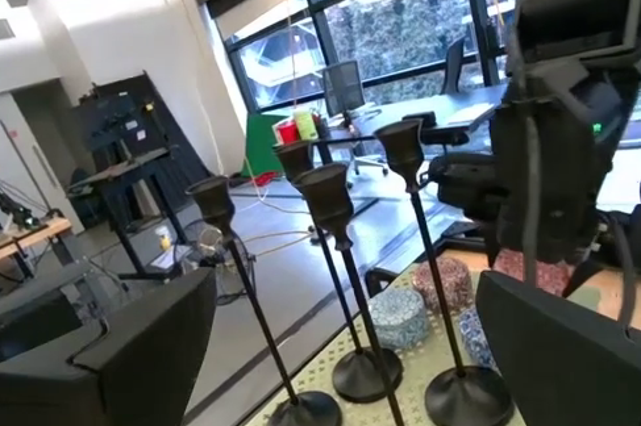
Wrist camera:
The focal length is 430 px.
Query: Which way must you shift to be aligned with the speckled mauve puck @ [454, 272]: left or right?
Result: right
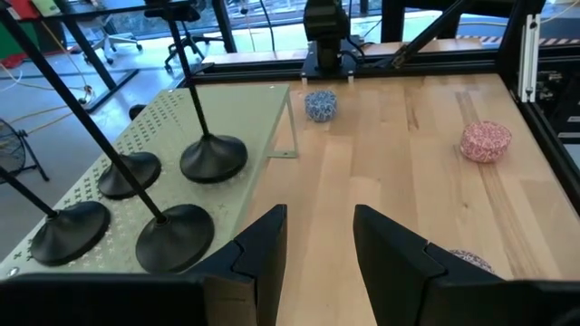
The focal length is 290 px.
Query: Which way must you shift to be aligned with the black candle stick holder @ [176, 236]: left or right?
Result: left
